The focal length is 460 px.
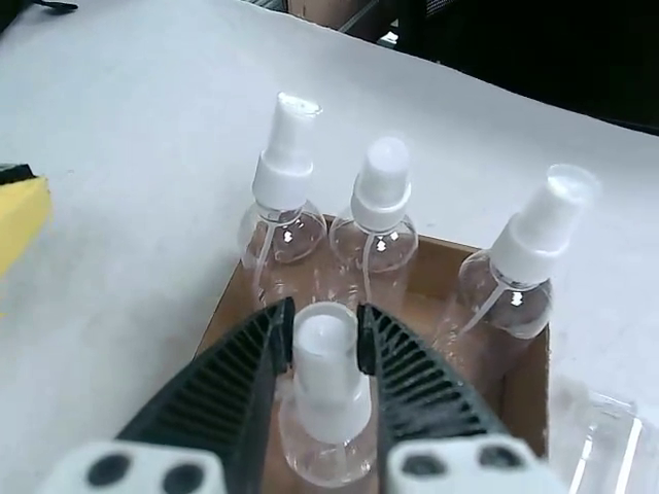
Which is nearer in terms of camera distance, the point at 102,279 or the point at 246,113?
the point at 102,279

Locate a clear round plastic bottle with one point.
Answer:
(318,445)

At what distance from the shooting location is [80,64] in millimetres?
427

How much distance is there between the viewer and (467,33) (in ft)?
1.809

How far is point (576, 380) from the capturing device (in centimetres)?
28.1

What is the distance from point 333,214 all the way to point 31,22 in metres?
0.381

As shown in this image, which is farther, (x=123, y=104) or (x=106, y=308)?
(x=123, y=104)

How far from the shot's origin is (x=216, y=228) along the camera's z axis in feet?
1.084

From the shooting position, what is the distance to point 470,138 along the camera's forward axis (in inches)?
15.75

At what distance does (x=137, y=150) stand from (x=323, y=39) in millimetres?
221

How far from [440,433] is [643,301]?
303mm

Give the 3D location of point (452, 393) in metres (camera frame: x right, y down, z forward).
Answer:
(0.023, 0.029, 0.093)

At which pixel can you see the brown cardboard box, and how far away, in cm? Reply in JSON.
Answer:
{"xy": [518, 380], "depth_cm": 25.1}

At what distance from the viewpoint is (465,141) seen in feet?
1.306

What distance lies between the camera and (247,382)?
0.096 metres

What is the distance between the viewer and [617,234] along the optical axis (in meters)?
0.349

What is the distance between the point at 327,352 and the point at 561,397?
212 mm

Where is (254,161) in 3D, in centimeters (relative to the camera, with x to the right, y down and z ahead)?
(-6.4, -6.9, 37.0)

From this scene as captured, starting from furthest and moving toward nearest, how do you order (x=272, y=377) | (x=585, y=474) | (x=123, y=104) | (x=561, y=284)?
(x=123, y=104)
(x=561, y=284)
(x=585, y=474)
(x=272, y=377)
